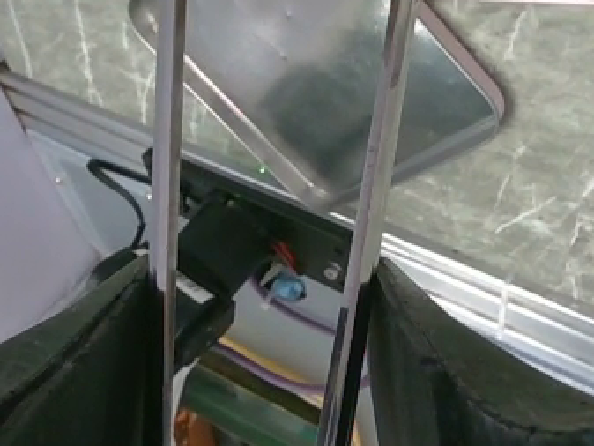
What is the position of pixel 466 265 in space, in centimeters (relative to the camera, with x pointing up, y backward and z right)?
(-2.6, -43.1, 10.4)

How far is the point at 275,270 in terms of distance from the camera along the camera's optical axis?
56.7cm

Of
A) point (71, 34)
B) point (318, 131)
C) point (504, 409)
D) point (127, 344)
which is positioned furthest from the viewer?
point (71, 34)

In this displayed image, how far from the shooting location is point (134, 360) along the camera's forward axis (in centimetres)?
11.9

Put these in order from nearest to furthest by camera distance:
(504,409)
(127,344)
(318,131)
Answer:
(504,409) → (127,344) → (318,131)

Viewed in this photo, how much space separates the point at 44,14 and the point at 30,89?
124 millimetres

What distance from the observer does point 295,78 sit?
39.8cm

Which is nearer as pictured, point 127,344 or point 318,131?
point 127,344

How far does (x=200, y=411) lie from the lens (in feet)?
2.909

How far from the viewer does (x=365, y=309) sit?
128 millimetres

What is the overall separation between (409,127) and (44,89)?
1.239 ft

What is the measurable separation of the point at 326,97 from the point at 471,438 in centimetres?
34.4

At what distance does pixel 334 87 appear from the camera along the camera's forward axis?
0.383 metres

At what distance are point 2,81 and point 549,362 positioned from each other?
1.737 feet

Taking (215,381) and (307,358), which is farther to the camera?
(215,381)

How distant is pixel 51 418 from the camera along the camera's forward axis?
0.081m

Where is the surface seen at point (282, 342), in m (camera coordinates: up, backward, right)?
(-0.116, -0.683, -0.014)

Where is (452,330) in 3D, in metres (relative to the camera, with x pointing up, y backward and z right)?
(-0.015, -0.102, 0.022)

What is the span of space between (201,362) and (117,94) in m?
0.360

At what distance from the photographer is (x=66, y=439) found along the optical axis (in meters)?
0.086

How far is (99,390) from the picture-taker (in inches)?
3.90

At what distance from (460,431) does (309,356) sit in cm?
61.1

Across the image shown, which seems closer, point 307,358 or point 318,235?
point 318,235
